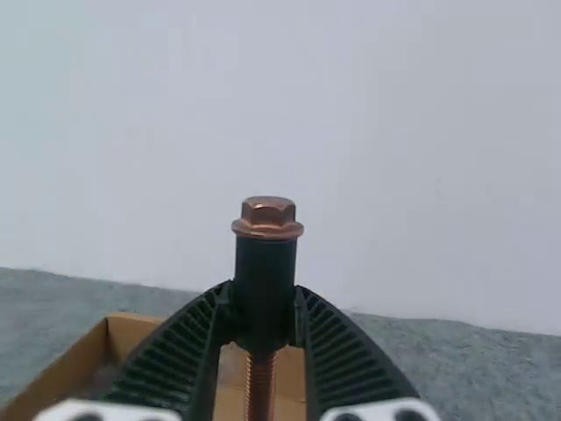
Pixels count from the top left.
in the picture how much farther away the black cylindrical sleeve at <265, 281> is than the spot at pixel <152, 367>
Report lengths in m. 0.026 metres
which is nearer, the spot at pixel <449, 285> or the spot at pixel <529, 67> the spot at pixel <529, 67>
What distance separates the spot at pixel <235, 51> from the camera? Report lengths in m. 0.352 metres
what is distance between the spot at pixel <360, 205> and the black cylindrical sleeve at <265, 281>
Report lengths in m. 0.281 metres
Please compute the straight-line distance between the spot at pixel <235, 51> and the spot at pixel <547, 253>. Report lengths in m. 0.344 metres
